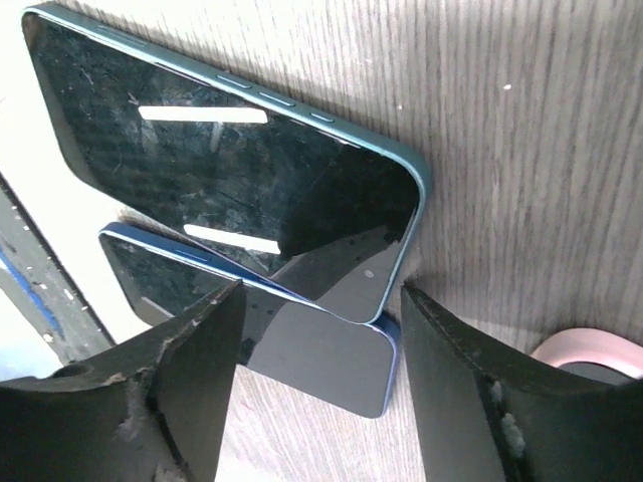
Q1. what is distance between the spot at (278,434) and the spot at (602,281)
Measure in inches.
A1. Around 9.1 inches.

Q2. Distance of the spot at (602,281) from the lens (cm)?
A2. Around 11.3 centimeters.

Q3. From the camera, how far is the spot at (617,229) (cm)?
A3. Around 10.3 centimeters.

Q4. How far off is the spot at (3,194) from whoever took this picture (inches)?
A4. Around 9.9 inches.

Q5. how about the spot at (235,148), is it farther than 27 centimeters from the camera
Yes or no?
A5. No.

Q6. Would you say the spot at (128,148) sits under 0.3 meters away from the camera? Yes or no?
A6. Yes.

